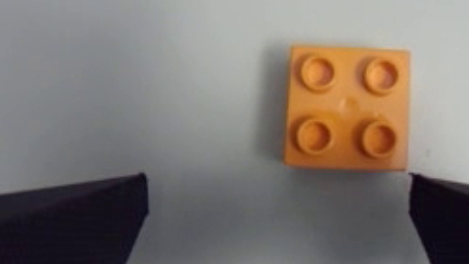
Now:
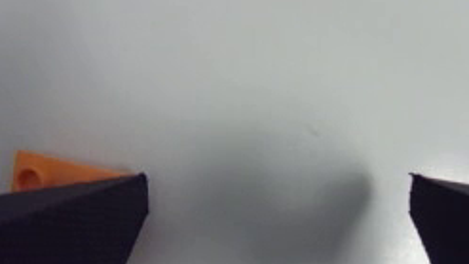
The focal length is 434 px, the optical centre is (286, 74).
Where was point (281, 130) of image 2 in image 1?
[460, 23]
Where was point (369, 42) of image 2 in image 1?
out of view
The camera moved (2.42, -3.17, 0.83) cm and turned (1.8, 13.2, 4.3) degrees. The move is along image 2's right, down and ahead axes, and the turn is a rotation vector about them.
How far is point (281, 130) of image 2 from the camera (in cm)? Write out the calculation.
Same point in image 1: (460, 23)
Lens distortion: too large to triangulate
Depth ~ 13.0 cm
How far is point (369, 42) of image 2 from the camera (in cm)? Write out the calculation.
Same point in image 1: out of view, so can't triangulate
Depth ~ 14.0 cm
